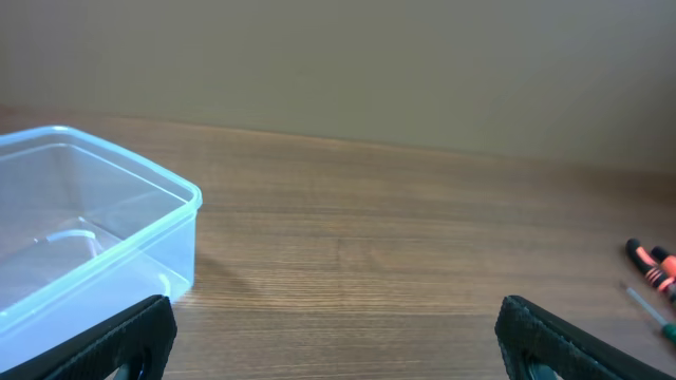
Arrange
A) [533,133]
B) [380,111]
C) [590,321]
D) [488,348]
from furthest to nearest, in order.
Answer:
[533,133], [380,111], [590,321], [488,348]

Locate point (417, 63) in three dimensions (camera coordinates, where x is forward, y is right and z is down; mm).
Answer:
(580, 135, -217)

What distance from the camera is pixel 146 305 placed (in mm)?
83

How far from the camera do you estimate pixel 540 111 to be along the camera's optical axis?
65.8 centimetres

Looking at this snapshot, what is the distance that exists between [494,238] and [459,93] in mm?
296

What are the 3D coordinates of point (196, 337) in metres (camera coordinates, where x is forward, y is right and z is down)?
(0.264, -0.109, 0.113)

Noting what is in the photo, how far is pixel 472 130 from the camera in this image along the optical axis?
2.171ft

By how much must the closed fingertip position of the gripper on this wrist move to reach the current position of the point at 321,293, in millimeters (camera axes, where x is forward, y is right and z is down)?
(224, -14, 62)

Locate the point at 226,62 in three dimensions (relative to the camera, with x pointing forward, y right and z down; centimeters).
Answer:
(54.3, -17.8, -20.5)

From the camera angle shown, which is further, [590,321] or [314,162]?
[314,162]

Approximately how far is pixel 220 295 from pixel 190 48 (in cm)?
40.5

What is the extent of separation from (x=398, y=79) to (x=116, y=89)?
463 millimetres

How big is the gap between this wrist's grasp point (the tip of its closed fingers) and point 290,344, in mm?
200

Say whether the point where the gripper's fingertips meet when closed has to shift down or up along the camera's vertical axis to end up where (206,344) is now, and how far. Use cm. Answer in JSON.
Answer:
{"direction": "down", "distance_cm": 8.3}

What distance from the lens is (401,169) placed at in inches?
22.33

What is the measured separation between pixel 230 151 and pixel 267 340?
326mm

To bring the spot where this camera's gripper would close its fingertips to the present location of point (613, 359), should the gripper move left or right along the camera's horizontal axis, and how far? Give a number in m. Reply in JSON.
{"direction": "right", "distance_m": 0.050}

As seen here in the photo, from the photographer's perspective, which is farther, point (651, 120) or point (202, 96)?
point (651, 120)

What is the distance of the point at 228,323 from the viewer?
0.277 meters

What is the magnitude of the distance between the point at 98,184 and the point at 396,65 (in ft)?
1.517

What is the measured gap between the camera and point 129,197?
1.003 feet

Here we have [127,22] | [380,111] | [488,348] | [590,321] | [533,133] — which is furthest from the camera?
[533,133]

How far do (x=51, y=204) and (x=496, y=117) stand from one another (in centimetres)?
68.3

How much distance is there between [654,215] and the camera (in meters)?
0.580

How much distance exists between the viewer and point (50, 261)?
0.986ft

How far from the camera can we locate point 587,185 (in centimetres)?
64.5

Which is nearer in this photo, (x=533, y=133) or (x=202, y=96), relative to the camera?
(x=202, y=96)
